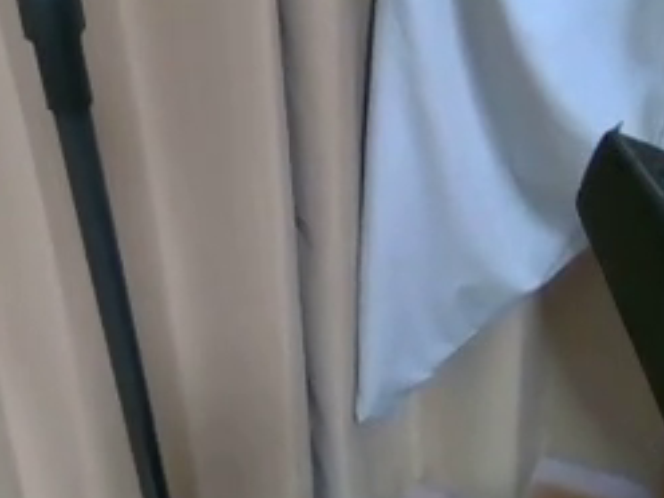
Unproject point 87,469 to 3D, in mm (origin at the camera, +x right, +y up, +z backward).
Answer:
(-257, -230, -897)

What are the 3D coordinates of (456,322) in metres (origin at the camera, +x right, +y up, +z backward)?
(0.117, -0.070, -0.891)

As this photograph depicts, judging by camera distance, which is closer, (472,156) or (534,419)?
(472,156)

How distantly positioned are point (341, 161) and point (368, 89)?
67 millimetres

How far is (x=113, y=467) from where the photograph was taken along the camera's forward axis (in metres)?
0.923

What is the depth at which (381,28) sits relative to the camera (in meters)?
0.722

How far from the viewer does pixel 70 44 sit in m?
0.457

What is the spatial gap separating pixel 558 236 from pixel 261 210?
26.8cm

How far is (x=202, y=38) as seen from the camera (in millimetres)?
685

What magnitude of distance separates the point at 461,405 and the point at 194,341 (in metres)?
0.325

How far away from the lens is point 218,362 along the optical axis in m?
0.921

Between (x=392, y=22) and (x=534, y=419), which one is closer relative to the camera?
(x=392, y=22)

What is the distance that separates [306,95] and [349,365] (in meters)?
0.317

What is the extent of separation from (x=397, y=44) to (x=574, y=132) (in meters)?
0.154

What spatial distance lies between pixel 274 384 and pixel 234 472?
7.25 inches

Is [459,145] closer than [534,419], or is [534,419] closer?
[459,145]

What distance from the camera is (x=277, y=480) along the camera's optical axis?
100.7cm

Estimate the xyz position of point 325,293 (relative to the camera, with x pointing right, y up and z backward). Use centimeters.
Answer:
(-1.0, -4.1, -85.8)

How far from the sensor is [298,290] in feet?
2.799

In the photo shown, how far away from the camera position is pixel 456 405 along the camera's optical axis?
1043 millimetres

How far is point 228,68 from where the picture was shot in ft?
2.277
